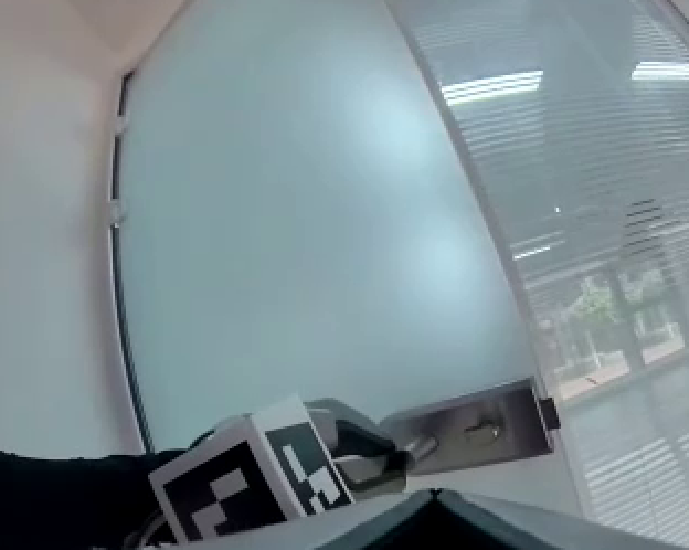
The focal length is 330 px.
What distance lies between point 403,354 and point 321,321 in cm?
18.9

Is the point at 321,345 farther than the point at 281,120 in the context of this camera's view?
No

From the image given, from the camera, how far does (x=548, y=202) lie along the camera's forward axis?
661 mm

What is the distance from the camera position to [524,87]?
75.5 centimetres

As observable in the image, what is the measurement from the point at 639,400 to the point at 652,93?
2.911 ft

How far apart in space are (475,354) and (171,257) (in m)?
0.777

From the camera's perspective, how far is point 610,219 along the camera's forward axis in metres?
0.616

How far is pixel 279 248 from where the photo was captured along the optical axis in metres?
0.790

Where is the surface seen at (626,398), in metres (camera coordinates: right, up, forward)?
(0.591, -0.254, 0.510)

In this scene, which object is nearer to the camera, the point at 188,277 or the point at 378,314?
the point at 378,314

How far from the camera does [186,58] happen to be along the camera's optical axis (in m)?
1.080

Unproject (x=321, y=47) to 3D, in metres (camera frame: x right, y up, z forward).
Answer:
(-0.097, 0.676, 0.944)

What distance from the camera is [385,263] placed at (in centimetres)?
72.2

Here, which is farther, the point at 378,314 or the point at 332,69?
the point at 332,69

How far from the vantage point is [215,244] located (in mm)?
836

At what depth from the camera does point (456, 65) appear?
2.671ft

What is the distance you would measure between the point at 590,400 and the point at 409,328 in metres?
0.424

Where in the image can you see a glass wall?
(681, 246)
